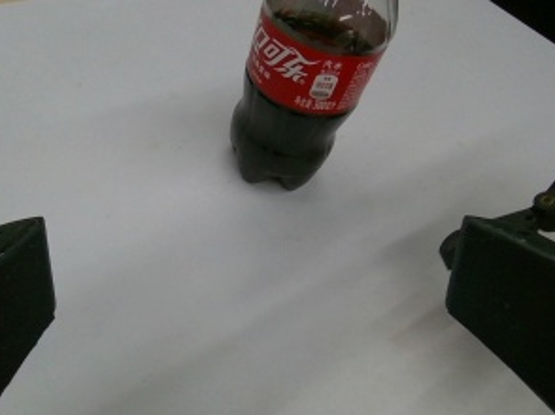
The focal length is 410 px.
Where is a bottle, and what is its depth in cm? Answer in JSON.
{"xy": [321, 38], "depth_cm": 17.2}
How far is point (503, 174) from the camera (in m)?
0.299
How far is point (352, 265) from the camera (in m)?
0.233
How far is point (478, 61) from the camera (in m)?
0.384
